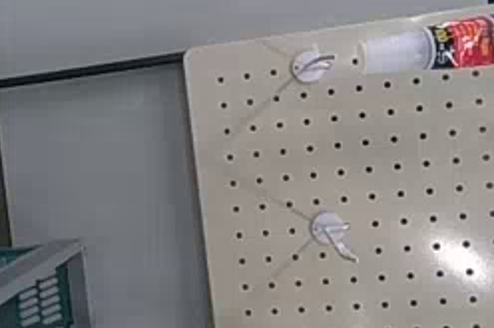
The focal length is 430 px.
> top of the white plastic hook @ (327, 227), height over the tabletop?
Its top is 3.4 centimeters up.
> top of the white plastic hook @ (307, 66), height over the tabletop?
It reaches 11.3 centimeters.
